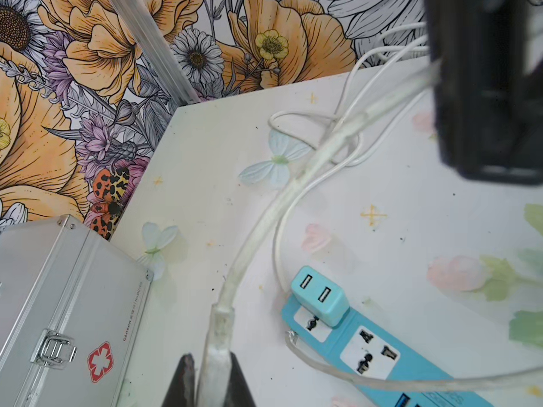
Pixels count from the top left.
- In terms of distance from the camera, does the teal USB adapter at pixel (x=321, y=300) exceed the spot at (x=377, y=174)? True or false?
= False
- what's the real distance the teal USB adapter at pixel (x=321, y=300) to the spot at (x=390, y=237)
Use millimetres.
= 132
- Compare the depth of the spot at (x=235, y=213) and the spot at (x=302, y=254). Which is farther?
= spot at (x=235, y=213)
- What's the distance from my viewpoint to the spot at (x=390, y=237)? Use millimetres.
= 347
- Estimate how far from the lens the spot at (x=4, y=168) is. Use millimetres.
= 348
- Determine the distance from the spot at (x=235, y=213) to the spot at (x=151, y=384). Use millimetres.
= 236
- From this vantage point, how far off is the spot at (x=141, y=344)? Use millimetres.
= 360
- What's the distance to the spot at (x=151, y=384) from the camera position? Use millimetres.
= 328
